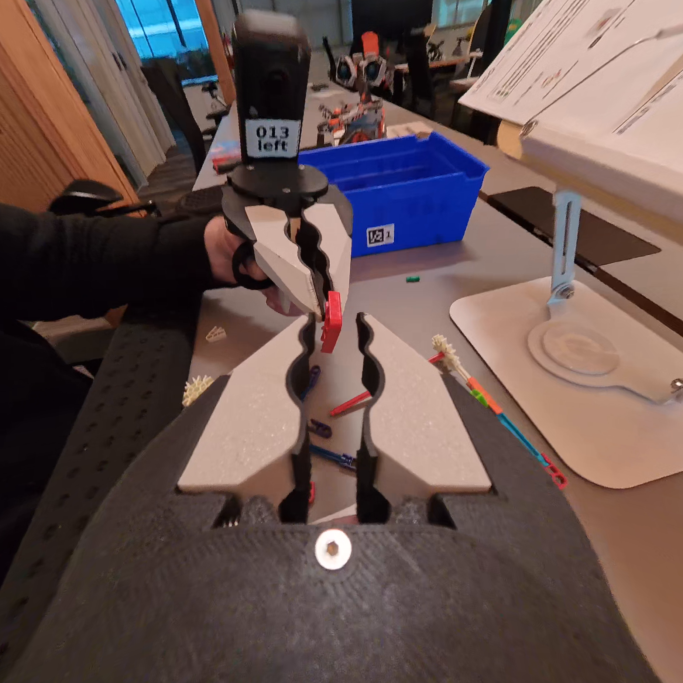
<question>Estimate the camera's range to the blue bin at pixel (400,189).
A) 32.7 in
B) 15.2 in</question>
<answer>B)</answer>
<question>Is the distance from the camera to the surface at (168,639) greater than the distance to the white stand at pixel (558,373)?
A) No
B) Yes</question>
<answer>A)</answer>
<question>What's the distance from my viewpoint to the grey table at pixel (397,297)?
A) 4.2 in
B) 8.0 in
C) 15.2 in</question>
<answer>C)</answer>
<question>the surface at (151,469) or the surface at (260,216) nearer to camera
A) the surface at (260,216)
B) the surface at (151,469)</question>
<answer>B)</answer>
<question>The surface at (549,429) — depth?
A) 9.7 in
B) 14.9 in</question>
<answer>A)</answer>
